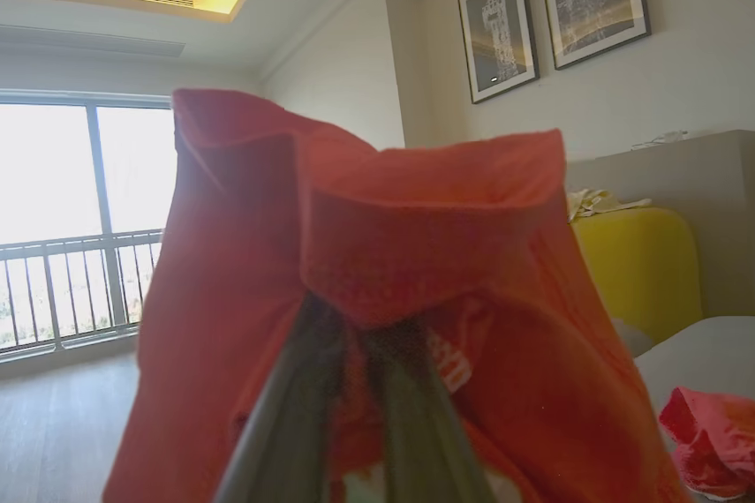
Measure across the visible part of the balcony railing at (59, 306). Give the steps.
Actual size: about 74.3 cm
Opposite edges: (52, 240), (63, 344)
Size in the image = sqrt((63 - 52)^2 + (344 - 240)^2) = 105 px
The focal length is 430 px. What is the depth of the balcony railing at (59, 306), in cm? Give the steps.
Depth = focal length * actual size / size in the image = 430 * 74.3 / 105 = 304.3 cm
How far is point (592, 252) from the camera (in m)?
1.337
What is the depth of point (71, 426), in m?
1.849
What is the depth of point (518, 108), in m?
2.076
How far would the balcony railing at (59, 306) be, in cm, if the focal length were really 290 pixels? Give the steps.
Depth = focal length * actual size / size in the image = 290 * 74.3 / 105 = 205.2 cm
